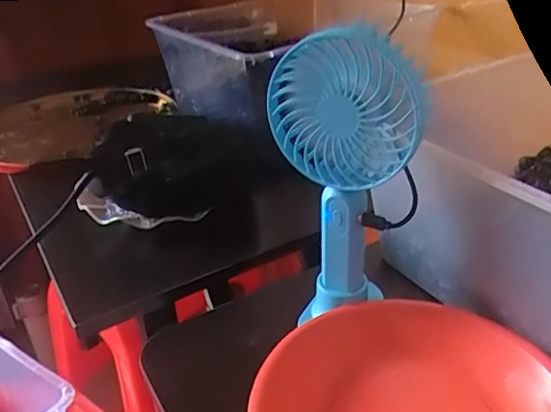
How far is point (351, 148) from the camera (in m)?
0.351
